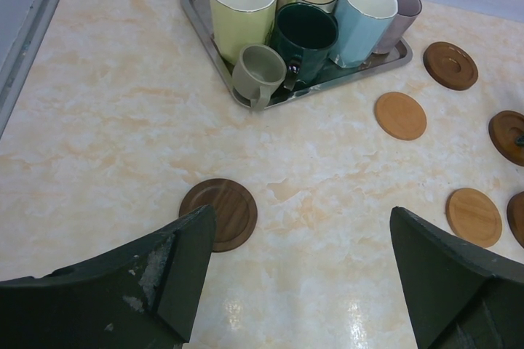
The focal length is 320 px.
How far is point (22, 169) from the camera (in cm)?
34.3
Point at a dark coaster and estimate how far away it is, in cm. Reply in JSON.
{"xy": [219, 193], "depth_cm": 38.1}
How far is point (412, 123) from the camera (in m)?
0.505
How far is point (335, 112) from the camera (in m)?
0.483
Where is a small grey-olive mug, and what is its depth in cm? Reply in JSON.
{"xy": [264, 59], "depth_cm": 43.1}
